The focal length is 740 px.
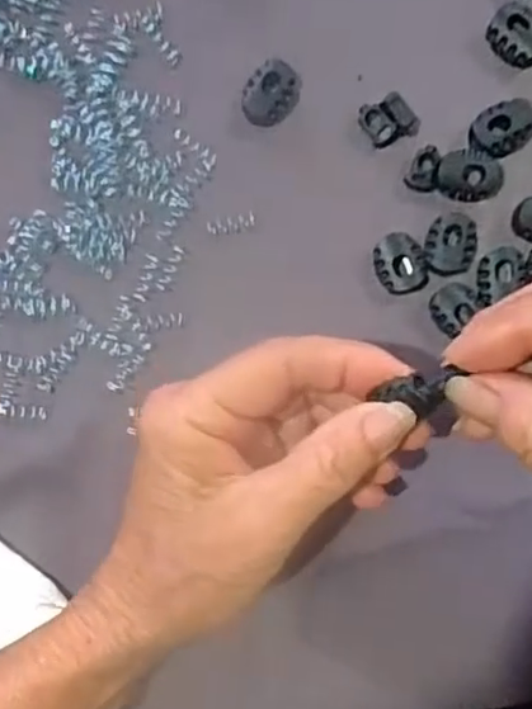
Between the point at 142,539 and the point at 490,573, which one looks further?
the point at 490,573

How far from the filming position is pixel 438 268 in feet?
0.948

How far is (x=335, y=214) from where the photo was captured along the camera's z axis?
0.966ft

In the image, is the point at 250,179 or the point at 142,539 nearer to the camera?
the point at 142,539

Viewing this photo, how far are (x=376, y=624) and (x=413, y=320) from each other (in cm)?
11.9

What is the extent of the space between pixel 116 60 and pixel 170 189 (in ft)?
0.171

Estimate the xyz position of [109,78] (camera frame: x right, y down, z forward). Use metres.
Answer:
(-0.060, -0.103, 0.295)

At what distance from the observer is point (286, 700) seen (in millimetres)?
279

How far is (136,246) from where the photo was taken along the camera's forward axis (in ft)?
0.960

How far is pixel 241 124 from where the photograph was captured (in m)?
0.297

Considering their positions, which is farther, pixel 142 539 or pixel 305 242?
pixel 305 242

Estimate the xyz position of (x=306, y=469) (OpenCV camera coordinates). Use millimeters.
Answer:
(12, 36, 225)

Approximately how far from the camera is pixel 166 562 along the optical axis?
8.72 inches

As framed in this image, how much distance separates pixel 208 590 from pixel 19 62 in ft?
0.697

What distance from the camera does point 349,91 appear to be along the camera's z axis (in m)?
0.299

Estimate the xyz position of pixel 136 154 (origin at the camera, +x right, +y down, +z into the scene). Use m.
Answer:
(-0.050, -0.075, 0.294)

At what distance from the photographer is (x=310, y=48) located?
0.301 meters

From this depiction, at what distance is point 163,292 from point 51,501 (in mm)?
94

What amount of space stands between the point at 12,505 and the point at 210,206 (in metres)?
0.142

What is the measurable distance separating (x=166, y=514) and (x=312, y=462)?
0.048 meters

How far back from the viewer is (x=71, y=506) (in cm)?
28.5
